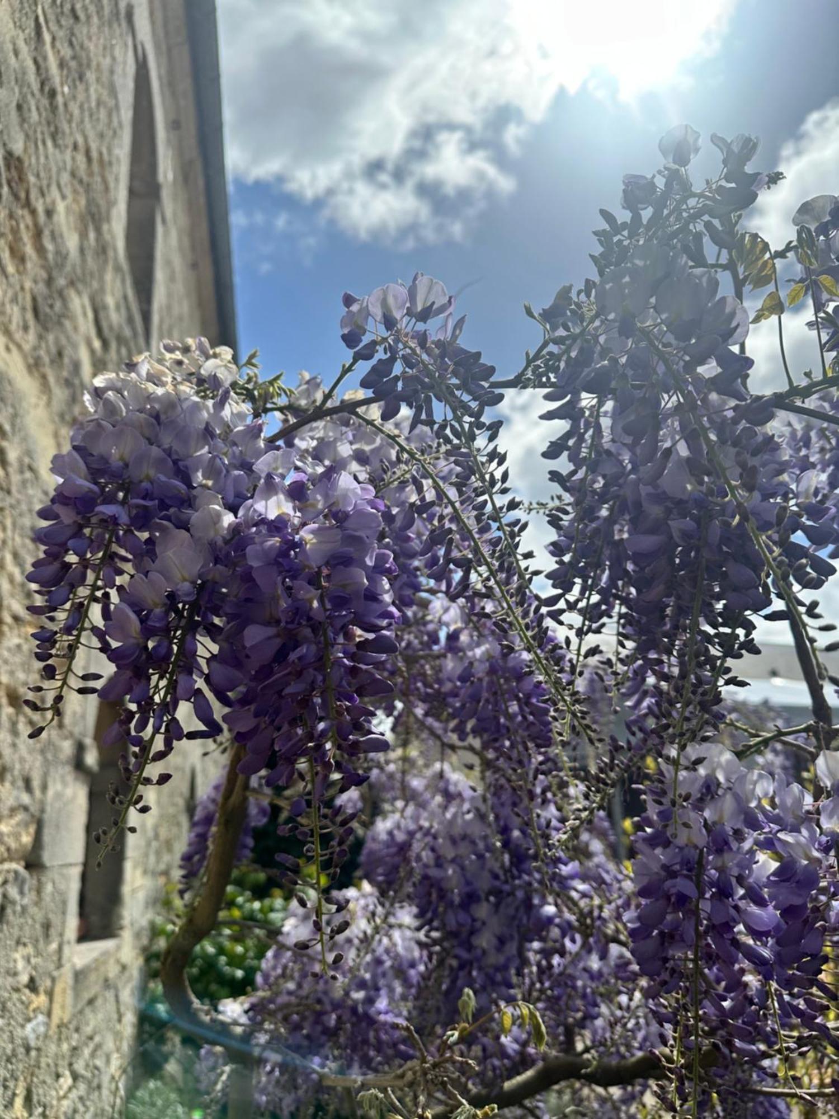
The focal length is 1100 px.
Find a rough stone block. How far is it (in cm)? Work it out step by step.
Pixel: (62, 821)
Edge pixels: (52, 865), (74, 769)
Size in pixels = sqrt((74 - 52)^2 + (865 - 769)^2) = 98 px
Actual size ≈ 25.5 cm
Distance from the camera = focal length * actual size / size in pixels = 1100 * 25.5 / 98 = 286.2 cm
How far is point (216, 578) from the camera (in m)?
1.376
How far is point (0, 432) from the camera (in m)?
2.369
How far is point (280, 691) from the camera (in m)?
1.343
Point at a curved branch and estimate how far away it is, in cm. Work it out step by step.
Pixel: (207, 893)
Edge pixels: (173, 1014), (243, 747)
Size in pixels = sqrt((243 - 173)^2 + (1014 - 747)^2) = 276 px
Actual size ≈ 47.6 cm
Distance from the camera = focal length * actual size / size in pixels = 1100 * 47.6 / 276 = 189.7 cm
